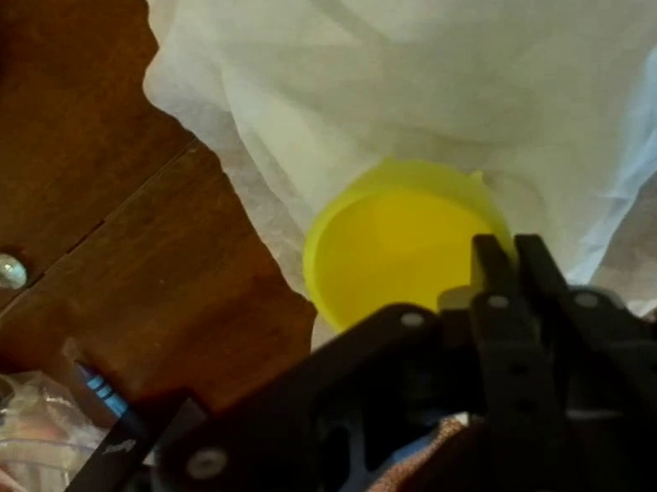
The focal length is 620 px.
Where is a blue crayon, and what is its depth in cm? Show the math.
Position in the image: (99, 385)
Opposite edges: (75, 361), (124, 412)
Size in pixels = √((124 − 75)² + (412 − 361)²) = 71 px
Real size ≈ 4.0 cm
Depth = focal length × real size / size in pixels = 620 × 4.0 / 71 = 34.9 cm
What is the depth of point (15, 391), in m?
0.334
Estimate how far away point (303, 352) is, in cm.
29.0
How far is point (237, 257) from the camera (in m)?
0.268
